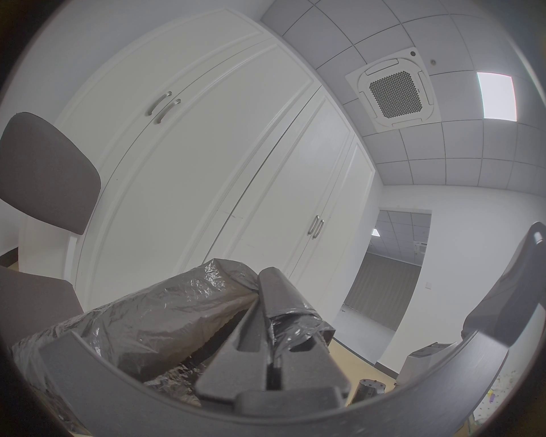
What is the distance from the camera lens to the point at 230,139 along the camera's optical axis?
1.530 ft

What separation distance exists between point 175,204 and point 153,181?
10.0 centimetres

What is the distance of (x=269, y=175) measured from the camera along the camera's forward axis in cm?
56.0

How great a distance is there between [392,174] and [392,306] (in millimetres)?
5308

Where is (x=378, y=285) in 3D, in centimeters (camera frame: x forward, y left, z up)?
(497.8, -440.0, -277.4)

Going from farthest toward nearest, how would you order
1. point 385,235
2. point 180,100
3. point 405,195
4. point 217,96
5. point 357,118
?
point 385,235
point 405,195
point 357,118
point 217,96
point 180,100

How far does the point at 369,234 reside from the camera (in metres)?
2.264

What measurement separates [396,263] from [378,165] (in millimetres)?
5106

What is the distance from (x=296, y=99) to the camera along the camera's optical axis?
1.921 feet

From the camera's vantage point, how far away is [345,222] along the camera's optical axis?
2.830 feet

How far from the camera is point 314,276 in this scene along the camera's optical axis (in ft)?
2.540

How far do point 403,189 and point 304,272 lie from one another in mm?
2702

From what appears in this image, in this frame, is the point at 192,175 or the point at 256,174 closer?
the point at 192,175

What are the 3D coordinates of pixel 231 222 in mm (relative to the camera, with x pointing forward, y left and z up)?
(505, 146, -12)

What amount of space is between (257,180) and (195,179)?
0.716ft

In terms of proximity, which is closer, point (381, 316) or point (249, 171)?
point (249, 171)

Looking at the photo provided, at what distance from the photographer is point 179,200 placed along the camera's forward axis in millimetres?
409

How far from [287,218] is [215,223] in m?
0.300

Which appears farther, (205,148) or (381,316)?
(381,316)

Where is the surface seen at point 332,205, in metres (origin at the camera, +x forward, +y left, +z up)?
(0.780, -0.330, 0.072)

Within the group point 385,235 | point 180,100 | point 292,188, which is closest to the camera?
point 180,100

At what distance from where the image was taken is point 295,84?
572 mm

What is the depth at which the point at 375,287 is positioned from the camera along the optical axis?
495.9 cm
